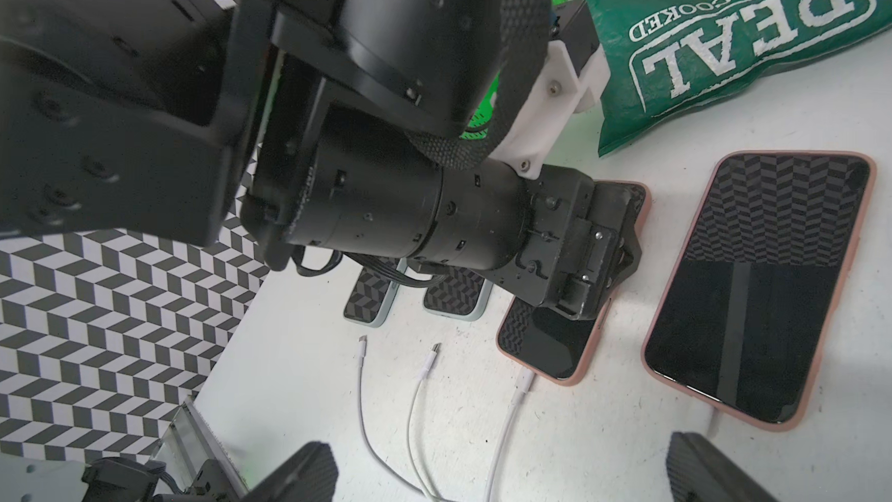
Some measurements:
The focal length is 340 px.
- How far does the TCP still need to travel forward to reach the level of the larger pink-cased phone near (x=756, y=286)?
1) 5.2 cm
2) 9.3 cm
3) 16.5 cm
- 2
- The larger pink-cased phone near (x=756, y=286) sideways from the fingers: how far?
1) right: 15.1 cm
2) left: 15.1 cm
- 1
